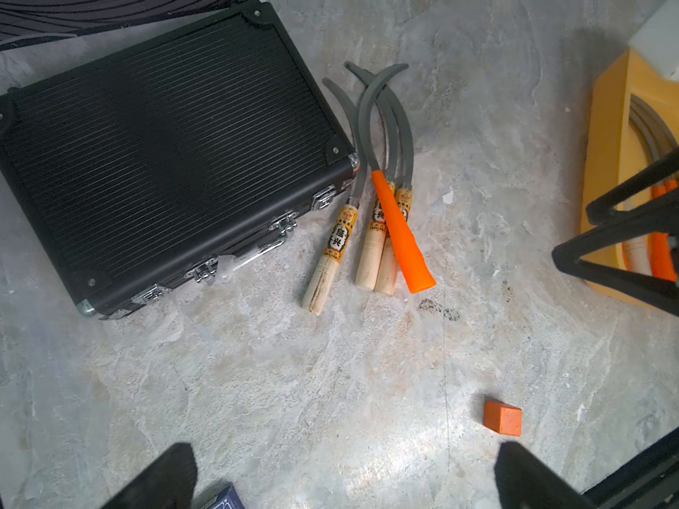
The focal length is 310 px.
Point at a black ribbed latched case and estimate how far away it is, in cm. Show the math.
Location: (163, 154)
Edges: (31, 224), (308, 72)
Apparent span = sqrt((308 - 31)^2 + (224 - 72)^2) = 316 px
True span ≈ 29.0 cm
Distance from the camera = focal length * true span / apparent span = 310 * 29.0 / 316 = 28.4 cm
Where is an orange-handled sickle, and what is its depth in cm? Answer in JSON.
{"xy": [412, 263], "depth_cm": 33.7}
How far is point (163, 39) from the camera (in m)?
0.305
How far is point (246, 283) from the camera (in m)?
0.352
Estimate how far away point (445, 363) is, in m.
0.383
